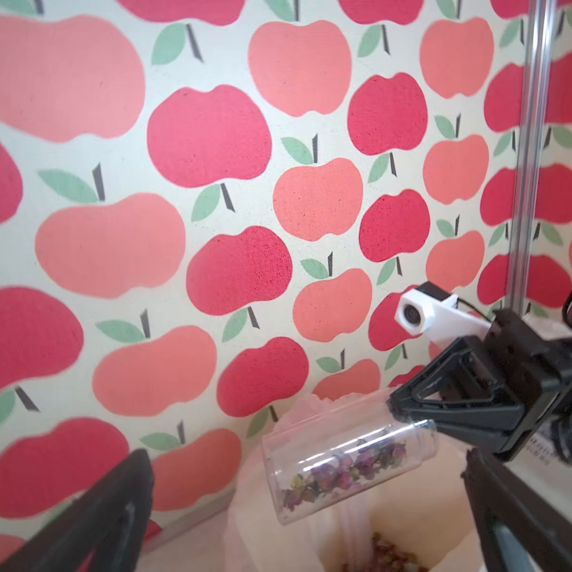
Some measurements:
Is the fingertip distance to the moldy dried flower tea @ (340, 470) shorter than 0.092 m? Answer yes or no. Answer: No
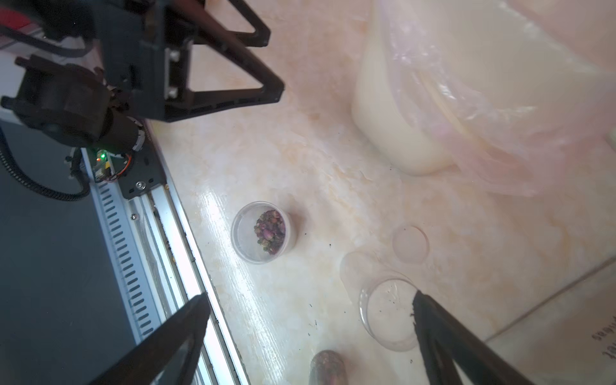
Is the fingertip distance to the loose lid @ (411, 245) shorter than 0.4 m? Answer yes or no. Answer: Yes
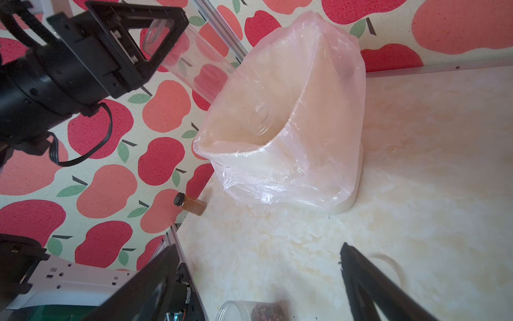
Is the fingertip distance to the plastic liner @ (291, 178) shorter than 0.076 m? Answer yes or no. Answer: No
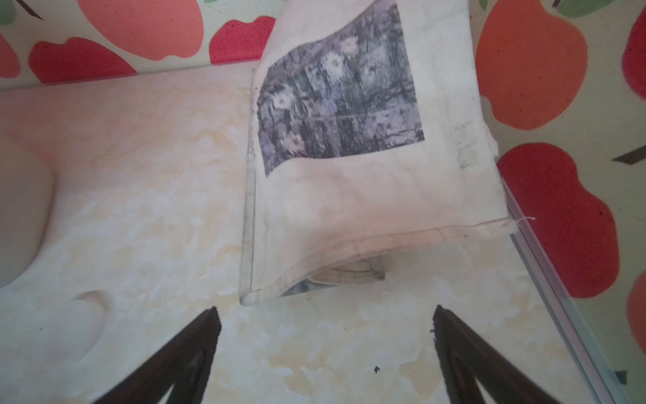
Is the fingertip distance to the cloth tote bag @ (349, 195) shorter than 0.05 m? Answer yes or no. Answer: No
